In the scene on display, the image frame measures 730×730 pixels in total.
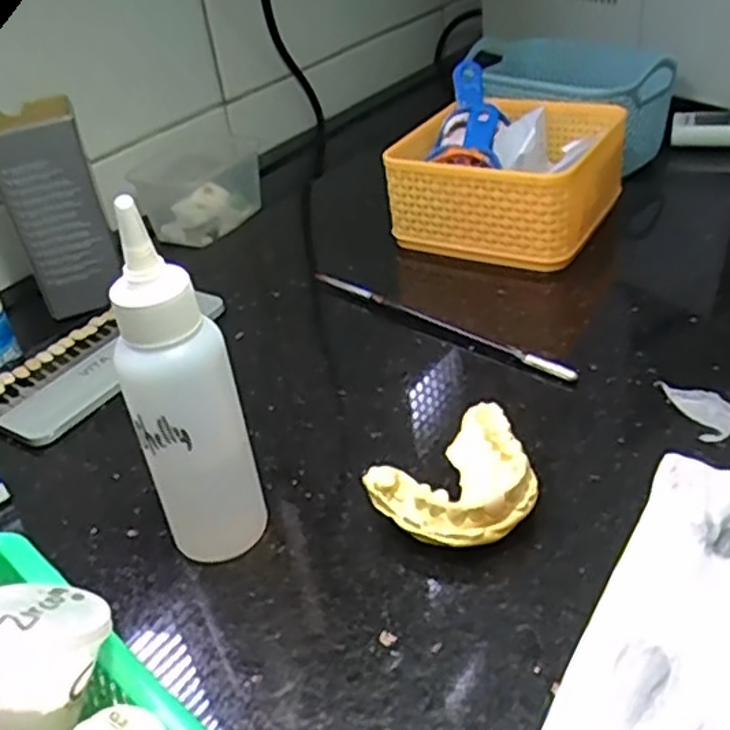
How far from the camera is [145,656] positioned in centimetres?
28.4

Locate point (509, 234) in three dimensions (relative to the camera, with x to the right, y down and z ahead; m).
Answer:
(0.090, -0.081, 0.470)

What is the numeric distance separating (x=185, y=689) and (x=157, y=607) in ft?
0.132

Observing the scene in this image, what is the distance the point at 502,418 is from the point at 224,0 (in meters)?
0.524

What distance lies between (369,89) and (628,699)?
1092 millimetres

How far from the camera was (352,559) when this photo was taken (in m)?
0.309

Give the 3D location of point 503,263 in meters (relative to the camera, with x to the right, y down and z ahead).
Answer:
(0.089, -0.066, 0.487)

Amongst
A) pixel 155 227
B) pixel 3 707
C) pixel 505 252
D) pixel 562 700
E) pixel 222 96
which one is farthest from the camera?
pixel 222 96

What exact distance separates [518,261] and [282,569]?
260 millimetres

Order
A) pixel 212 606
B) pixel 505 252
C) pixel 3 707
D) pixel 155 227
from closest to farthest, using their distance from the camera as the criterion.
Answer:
pixel 3 707 < pixel 212 606 < pixel 505 252 < pixel 155 227

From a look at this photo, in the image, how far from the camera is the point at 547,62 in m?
0.677

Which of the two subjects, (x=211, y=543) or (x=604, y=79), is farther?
(x=604, y=79)

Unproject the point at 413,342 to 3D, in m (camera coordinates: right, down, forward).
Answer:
(0.027, -0.013, 0.426)

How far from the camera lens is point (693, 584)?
27.6 centimetres

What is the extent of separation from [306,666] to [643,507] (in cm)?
14.7

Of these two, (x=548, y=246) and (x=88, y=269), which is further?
(x=88, y=269)

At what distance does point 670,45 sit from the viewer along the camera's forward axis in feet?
2.226

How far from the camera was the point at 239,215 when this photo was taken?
63.6 cm

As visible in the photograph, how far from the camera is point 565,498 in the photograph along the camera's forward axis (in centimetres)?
32.0

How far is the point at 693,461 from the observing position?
315 mm

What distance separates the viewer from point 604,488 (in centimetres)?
32.2

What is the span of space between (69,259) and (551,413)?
0.337 metres

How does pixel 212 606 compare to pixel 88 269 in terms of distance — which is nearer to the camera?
pixel 212 606
